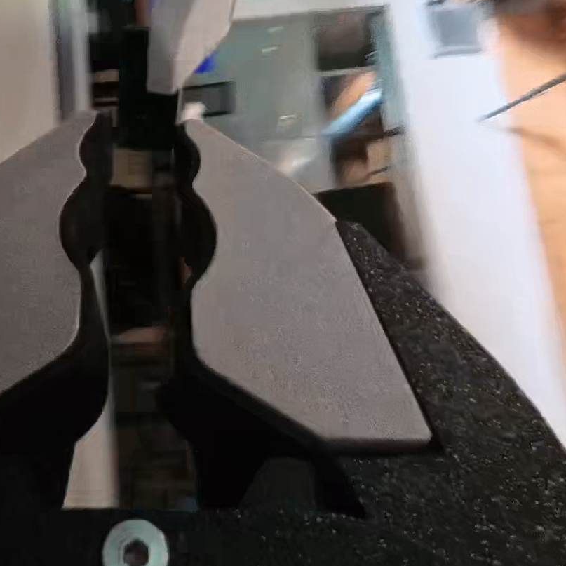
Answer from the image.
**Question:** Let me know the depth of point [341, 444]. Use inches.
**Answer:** 2.8in

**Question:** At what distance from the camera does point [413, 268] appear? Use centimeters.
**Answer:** 426.8cm

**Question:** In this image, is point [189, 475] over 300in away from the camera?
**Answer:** No

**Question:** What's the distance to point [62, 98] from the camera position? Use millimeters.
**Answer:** 488mm

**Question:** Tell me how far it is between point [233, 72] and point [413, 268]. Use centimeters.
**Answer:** 185.9cm

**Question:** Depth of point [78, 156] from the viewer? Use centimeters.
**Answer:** 10.0cm

